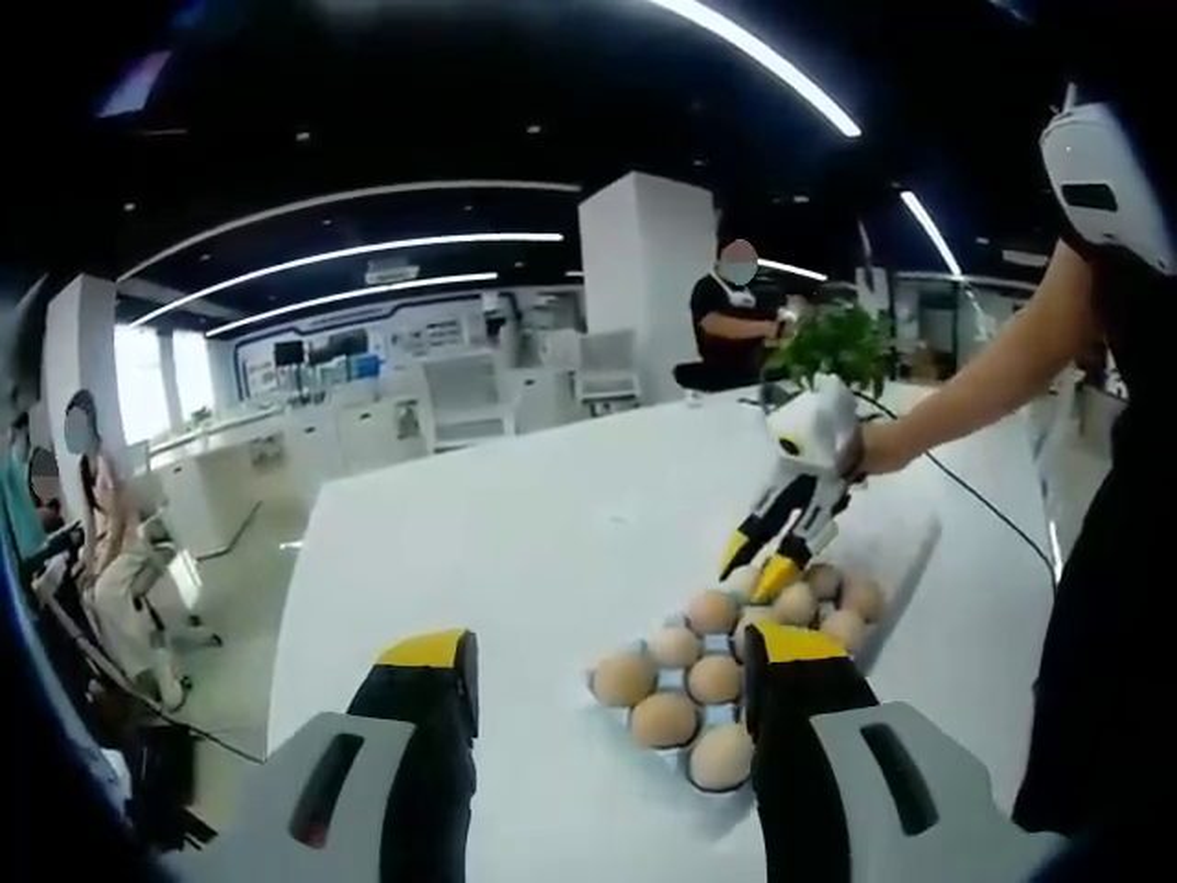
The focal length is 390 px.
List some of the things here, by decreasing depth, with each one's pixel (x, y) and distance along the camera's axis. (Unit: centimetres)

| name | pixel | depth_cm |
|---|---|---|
| black monitor | [352, 343] | 471.9 |
| black monitor | [285, 354] | 407.3 |
| white chair | [605, 378] | 304.0 |
| white cabinet | [315, 455] | 202.4 |
| white chair | [469, 405] | 201.6 |
| green potted plant | [848, 343] | 79.0 |
| brown egg | [824, 580] | 30.2 |
| brown egg | [710, 611] | 29.0 |
| brown egg | [751, 615] | 28.0 |
| brown egg | [795, 604] | 27.6 |
| brown egg | [863, 596] | 26.7 |
| brown egg | [675, 646] | 25.7 |
| brown egg | [845, 628] | 23.6 |
| brown egg | [622, 679] | 23.3 |
| brown egg | [714, 679] | 22.1 |
| brown egg | [664, 720] | 19.7 |
| brown egg | [721, 760] | 16.3 |

